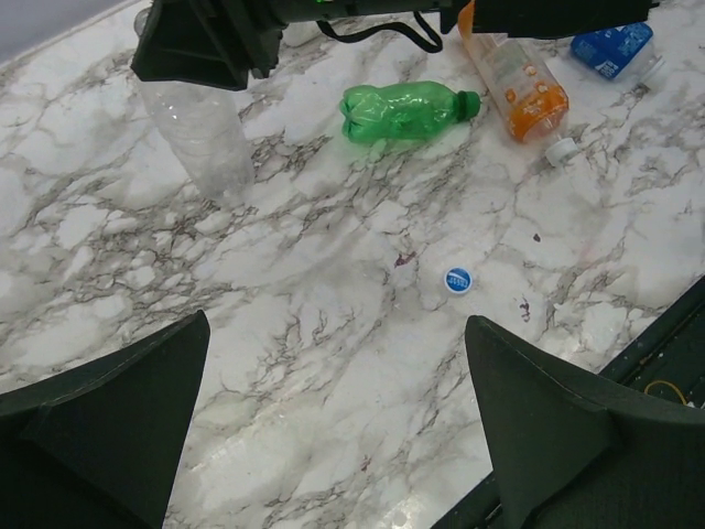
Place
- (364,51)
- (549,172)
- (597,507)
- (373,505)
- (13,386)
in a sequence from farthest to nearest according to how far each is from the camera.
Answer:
(364,51) → (549,172) → (13,386) → (373,505) → (597,507)

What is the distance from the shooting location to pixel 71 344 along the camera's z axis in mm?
424

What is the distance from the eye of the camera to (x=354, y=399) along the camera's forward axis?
41.2cm

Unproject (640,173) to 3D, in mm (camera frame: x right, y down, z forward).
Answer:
(330, -112, 495)

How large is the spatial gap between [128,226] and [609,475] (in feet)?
1.63

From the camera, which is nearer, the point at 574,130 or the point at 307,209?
the point at 307,209

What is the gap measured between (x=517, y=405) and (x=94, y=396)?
0.09 m

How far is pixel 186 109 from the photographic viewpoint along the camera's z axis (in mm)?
333

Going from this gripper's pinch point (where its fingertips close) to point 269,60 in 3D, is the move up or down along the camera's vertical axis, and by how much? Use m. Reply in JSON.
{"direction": "up", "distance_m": 0.142}

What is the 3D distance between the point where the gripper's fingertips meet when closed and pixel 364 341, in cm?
28.6

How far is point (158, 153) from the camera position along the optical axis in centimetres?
49.3

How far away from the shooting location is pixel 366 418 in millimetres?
407

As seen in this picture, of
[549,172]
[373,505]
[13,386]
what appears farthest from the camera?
[549,172]

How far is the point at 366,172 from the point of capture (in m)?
0.49

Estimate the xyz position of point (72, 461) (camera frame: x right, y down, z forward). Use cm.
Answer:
(-5.2, 3.5, 7.8)

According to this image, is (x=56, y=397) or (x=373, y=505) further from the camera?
(x=373, y=505)

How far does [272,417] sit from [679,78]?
2.075 feet

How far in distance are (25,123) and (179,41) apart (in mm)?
382

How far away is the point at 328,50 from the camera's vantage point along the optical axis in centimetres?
54.6

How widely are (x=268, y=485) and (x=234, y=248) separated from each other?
0.768ft

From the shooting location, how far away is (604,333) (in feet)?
1.43

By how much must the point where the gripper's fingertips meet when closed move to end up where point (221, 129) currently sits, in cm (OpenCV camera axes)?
(-10.8, -13.9, 21.9)

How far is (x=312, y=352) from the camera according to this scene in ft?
1.40

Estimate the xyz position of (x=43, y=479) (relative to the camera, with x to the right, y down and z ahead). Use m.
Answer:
(-0.052, 0.035, 0.071)

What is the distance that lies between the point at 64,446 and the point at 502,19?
22.7cm

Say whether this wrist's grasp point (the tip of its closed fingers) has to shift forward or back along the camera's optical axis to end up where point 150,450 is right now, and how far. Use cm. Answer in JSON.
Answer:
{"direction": "back", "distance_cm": 4.2}
